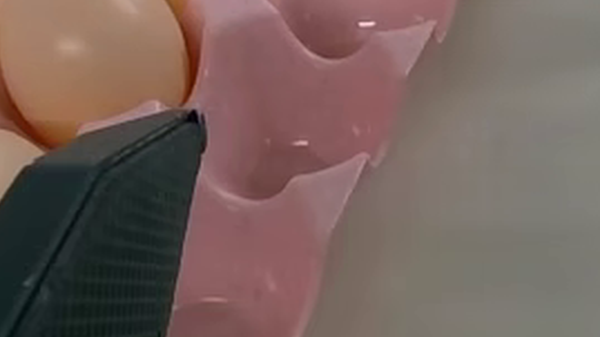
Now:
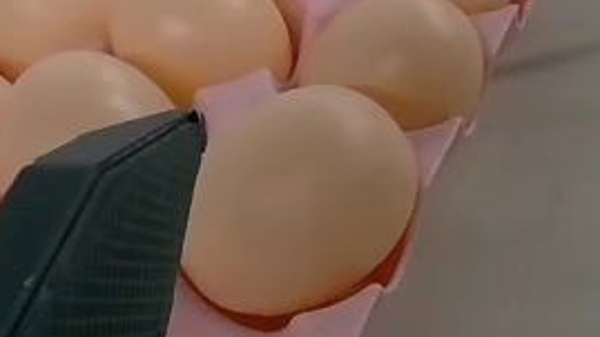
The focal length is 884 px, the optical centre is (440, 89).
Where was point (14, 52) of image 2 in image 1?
out of view
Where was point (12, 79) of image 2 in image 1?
out of view
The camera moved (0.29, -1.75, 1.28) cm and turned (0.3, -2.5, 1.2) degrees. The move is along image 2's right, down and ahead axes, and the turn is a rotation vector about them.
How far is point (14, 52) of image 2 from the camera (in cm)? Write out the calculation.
Same point in image 1: out of view, so can't triangulate
Depth ≈ 19.2 cm
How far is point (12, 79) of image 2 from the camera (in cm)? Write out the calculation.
Same point in image 1: out of view, so can't triangulate
Depth ≈ 19.5 cm
